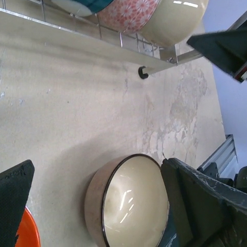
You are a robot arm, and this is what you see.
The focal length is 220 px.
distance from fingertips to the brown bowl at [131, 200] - 19.8 cm
